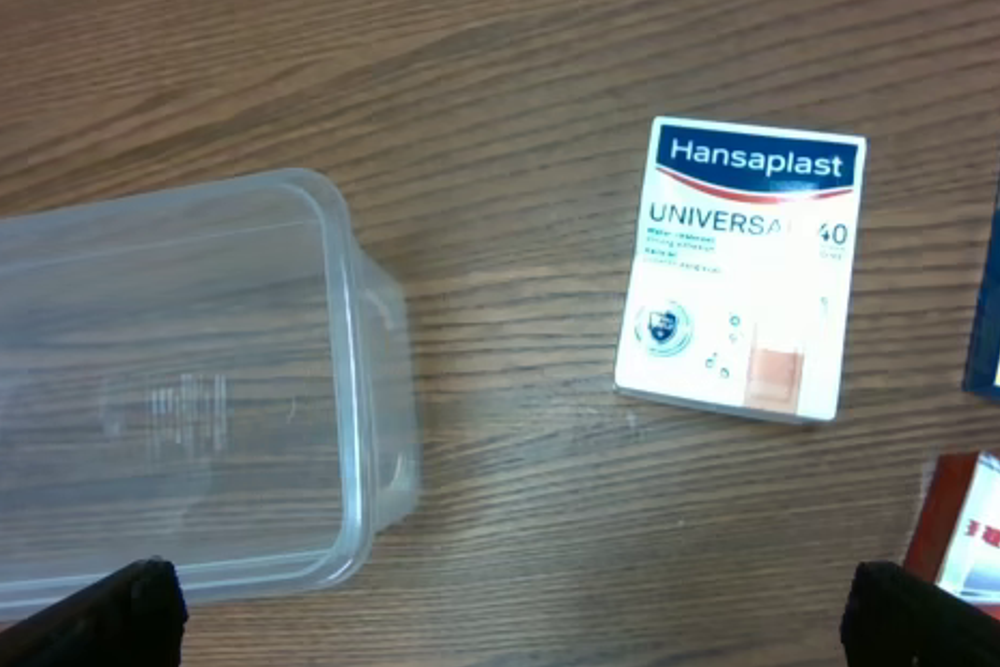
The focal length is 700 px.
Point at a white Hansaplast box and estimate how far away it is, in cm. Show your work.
Position in the image: (736, 304)
Edge pixels: (723, 411), (755, 127)
Span in pixels = sqrt((755 - 723)^2 + (411 - 127)^2) = 286 px
Actual span ≈ 10.9 cm
Distance = focal length * actual span / span in pixels = 700 * 10.9 / 286 = 26.7 cm
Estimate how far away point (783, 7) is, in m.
0.307
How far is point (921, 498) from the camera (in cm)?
27.0
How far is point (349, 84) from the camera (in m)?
0.338
